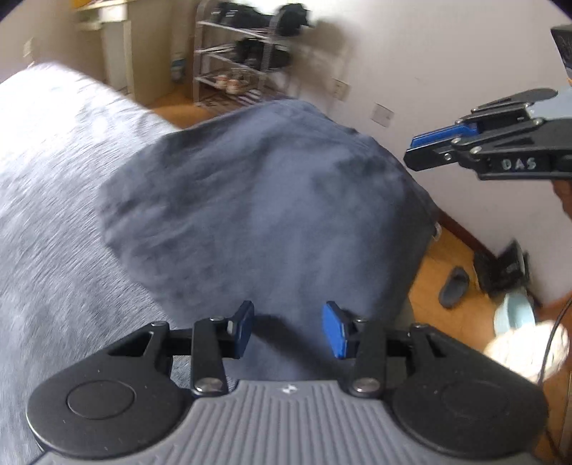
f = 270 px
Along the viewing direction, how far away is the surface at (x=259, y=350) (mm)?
Close to 143 millimeters.
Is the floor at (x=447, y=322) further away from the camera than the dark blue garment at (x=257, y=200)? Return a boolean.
true
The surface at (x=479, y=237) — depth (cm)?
112.5 centimeters.
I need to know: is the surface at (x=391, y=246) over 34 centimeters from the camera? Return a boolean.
false
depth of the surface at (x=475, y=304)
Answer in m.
Close to 1.014 meters.
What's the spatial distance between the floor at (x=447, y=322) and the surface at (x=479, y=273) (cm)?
approx 36.2 centimeters
